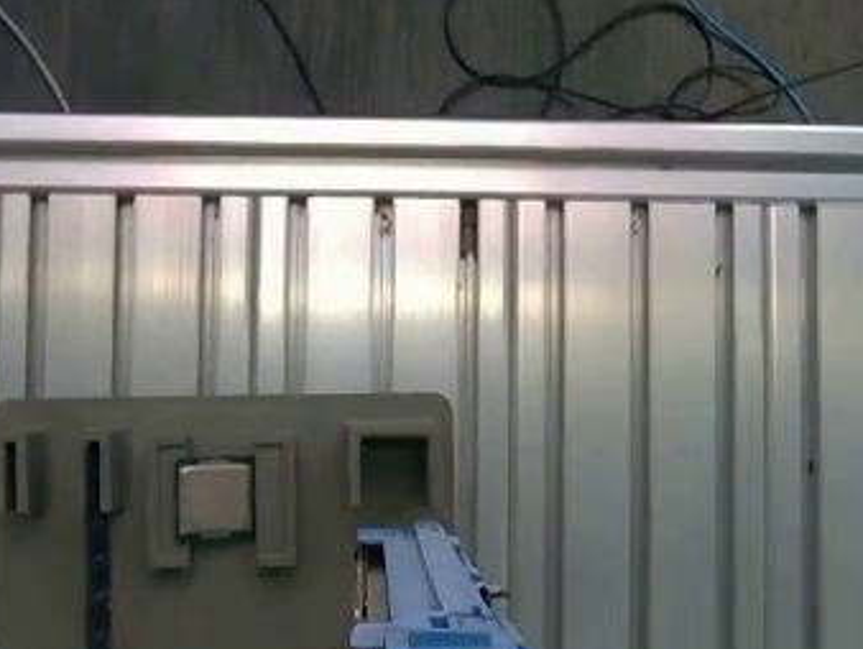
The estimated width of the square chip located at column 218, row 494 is 3.2 centimeters.
